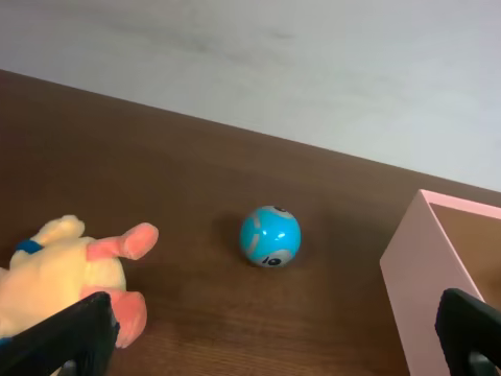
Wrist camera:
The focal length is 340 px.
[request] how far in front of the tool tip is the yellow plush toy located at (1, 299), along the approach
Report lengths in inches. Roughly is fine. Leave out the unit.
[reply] 4
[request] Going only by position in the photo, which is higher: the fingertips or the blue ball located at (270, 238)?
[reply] the blue ball located at (270, 238)
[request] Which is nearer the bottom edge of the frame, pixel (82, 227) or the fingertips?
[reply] the fingertips
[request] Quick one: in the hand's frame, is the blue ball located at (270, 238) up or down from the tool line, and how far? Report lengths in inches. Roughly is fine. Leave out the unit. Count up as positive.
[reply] -4
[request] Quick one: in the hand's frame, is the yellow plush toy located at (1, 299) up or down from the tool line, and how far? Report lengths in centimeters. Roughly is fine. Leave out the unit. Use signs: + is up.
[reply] -9
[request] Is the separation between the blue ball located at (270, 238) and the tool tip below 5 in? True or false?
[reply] false
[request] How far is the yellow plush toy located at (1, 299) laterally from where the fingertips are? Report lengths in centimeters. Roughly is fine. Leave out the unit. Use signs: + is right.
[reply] -18
